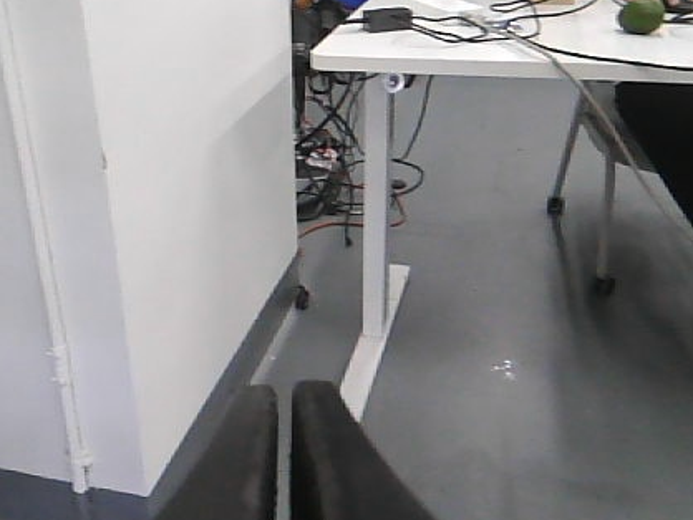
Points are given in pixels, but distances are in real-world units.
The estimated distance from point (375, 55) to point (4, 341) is 0.73 metres.
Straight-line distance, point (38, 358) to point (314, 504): 1.23 metres.
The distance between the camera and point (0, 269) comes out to 1.15 metres.
